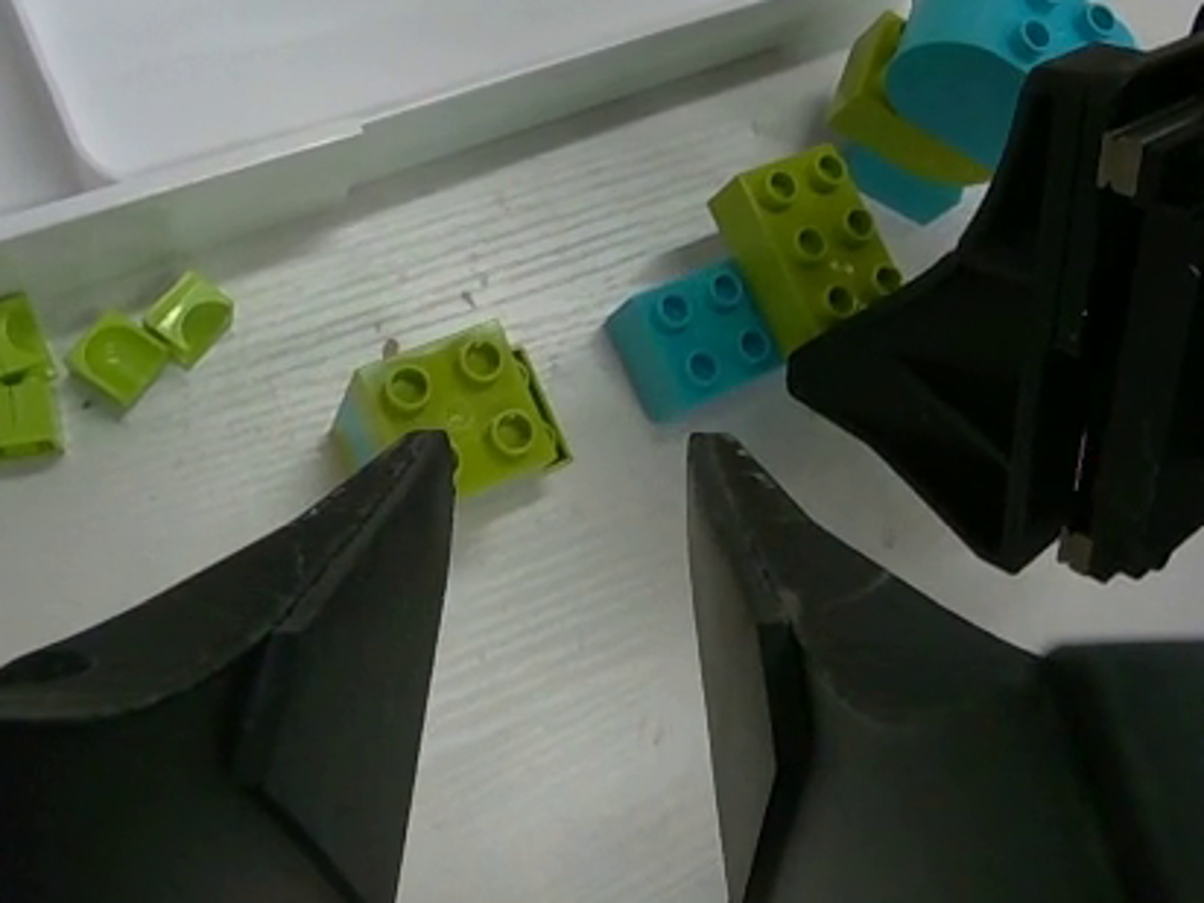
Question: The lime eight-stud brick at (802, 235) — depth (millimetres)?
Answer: Its depth is about 287 millimetres.

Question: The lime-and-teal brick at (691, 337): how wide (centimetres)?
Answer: It's about 3.8 centimetres across.

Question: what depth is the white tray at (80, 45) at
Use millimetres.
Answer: Estimated at 279 millimetres.

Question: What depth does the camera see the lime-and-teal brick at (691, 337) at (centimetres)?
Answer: 29.2 centimetres.

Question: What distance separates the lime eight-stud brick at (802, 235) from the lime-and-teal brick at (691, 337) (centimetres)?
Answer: ~3.8 centimetres

